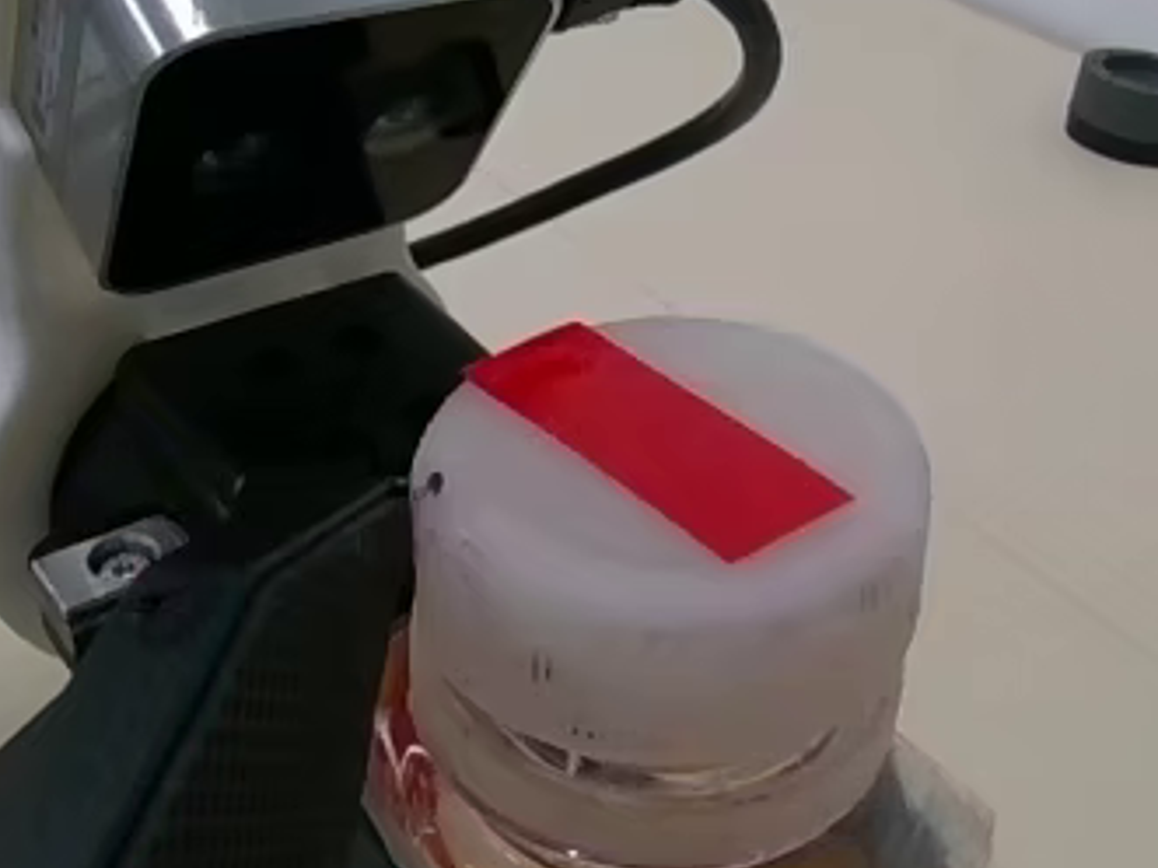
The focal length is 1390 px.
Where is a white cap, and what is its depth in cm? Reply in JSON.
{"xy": [666, 712], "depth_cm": 9.9}
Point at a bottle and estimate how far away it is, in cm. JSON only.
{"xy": [652, 782], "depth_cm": 10.3}
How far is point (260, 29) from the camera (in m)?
0.115
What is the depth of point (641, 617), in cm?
9.7
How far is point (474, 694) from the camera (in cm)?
10.5
